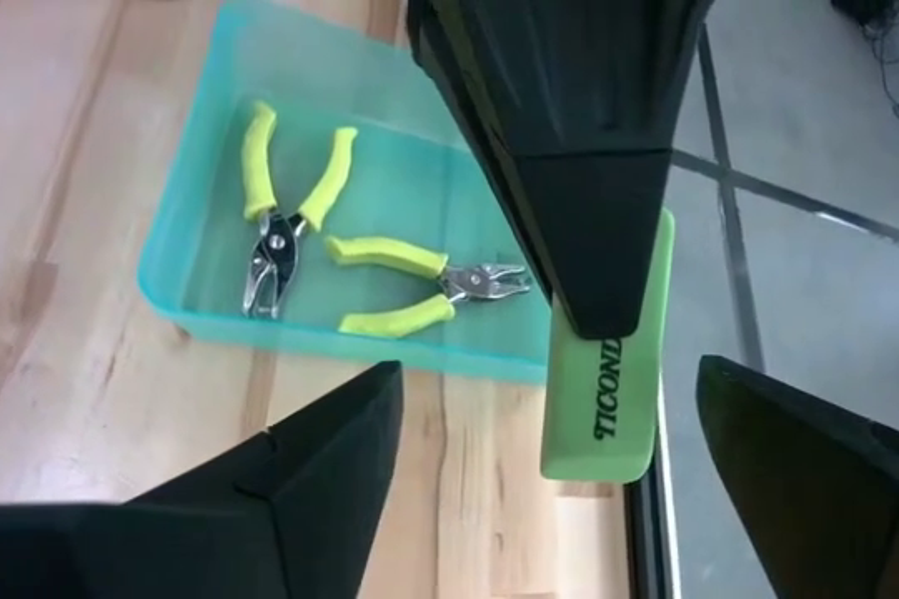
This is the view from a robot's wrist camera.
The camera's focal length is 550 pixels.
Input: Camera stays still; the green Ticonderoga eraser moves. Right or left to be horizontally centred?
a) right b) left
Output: b)
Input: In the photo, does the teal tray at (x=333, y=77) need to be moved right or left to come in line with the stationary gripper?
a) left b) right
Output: b)
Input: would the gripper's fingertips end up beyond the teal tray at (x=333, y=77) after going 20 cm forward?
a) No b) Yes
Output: a)
